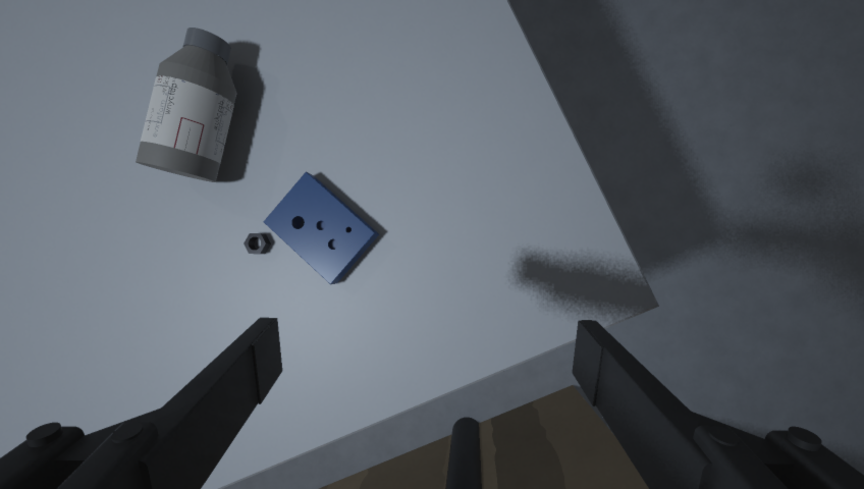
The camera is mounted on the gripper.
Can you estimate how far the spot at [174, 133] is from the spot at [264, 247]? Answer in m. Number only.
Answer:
0.10
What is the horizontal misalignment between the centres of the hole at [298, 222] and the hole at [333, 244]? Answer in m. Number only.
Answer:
0.03
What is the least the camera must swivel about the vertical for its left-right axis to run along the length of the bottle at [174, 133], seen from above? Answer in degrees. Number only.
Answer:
77
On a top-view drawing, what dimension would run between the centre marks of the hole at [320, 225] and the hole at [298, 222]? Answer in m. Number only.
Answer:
0.02
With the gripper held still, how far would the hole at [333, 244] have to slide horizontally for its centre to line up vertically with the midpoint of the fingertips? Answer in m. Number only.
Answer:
0.10
